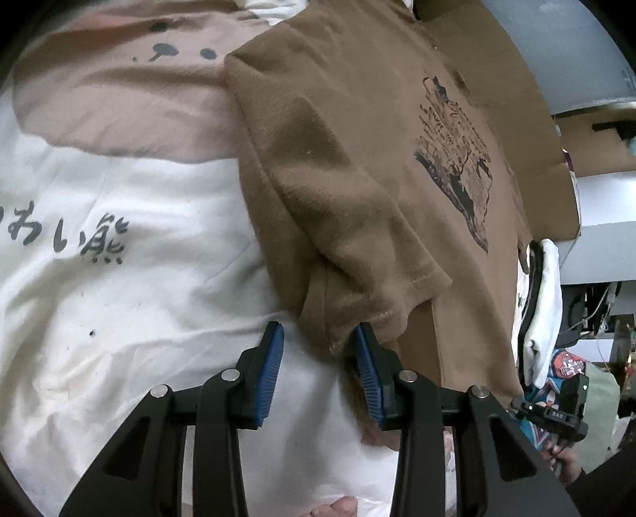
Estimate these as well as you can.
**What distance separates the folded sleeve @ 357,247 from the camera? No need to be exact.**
11 centimeters

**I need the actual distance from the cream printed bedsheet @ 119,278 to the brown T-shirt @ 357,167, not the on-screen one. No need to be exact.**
12 centimeters

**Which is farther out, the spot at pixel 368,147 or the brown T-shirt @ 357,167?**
The spot at pixel 368,147

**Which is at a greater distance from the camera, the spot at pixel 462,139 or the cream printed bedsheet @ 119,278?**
The spot at pixel 462,139

